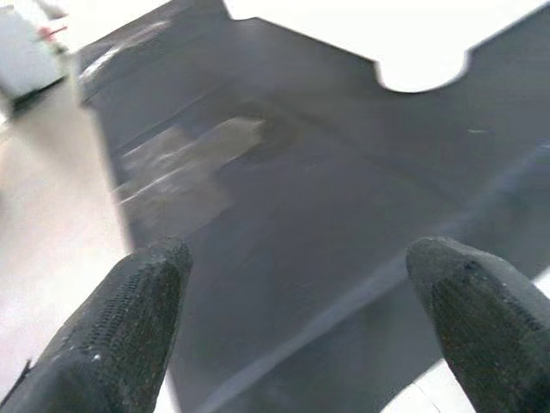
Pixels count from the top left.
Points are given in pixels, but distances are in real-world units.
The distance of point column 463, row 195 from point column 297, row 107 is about 0.143m.
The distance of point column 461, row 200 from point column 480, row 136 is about 0.046m.
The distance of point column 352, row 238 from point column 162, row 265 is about 0.119m.
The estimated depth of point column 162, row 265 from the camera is 0.079m.
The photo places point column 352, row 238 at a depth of 0.179m.
